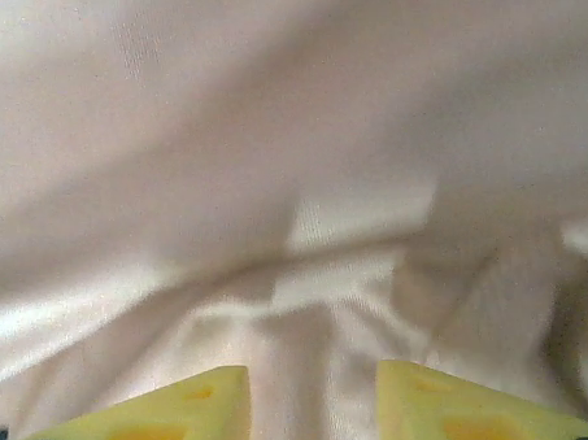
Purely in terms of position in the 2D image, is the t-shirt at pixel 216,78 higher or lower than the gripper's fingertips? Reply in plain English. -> The t-shirt at pixel 216,78 is higher in the 2D image.
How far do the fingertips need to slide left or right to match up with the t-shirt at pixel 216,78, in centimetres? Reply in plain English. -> I need to move sideways to line up with the t-shirt at pixel 216,78, and the move is 1.9 cm left.
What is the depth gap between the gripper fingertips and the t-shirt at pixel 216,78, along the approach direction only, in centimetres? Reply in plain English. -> The approach depth from the fingertips to the t-shirt at pixel 216,78 is about 2.9 cm.
